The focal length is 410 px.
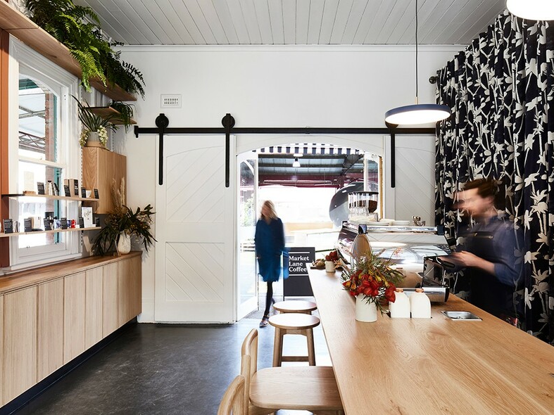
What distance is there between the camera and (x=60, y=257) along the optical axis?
3987 millimetres

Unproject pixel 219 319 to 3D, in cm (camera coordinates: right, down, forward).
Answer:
(-72, 141, 514)

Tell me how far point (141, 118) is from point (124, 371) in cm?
306

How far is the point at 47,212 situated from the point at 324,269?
8.50ft

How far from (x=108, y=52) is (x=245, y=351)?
12.2ft

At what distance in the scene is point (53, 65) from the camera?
12.6 feet

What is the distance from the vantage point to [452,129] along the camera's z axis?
4656 mm

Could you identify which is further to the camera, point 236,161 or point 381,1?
point 236,161

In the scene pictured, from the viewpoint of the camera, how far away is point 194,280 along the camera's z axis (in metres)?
5.17

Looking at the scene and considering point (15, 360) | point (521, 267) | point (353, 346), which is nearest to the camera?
point (353, 346)

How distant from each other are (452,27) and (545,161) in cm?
229

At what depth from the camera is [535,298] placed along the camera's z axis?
3.20 m

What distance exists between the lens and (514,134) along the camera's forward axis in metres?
3.49

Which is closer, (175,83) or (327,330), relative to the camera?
(327,330)

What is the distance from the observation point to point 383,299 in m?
2.38

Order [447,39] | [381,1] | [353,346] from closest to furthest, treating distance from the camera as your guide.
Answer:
[353,346] → [381,1] → [447,39]

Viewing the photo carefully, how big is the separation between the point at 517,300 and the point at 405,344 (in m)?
2.18

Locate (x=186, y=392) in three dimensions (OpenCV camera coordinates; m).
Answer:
(-0.71, 1.46, 3.23)

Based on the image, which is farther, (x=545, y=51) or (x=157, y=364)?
(x=157, y=364)

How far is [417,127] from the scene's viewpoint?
5170 millimetres

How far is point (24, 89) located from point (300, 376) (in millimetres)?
3256

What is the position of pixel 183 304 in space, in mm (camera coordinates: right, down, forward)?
(-1180, 1220, 5159)

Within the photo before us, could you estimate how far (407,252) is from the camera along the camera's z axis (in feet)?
8.72
